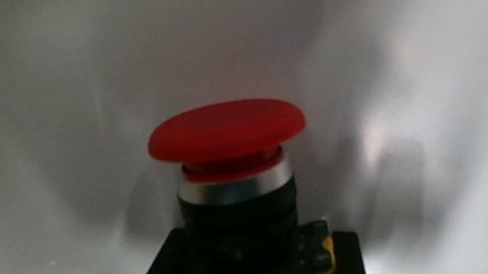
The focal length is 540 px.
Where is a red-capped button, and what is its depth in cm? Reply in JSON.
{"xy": [210, 138], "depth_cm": 12.9}
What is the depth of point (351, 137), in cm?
15.6
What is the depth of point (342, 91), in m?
0.155
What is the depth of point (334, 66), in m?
0.155
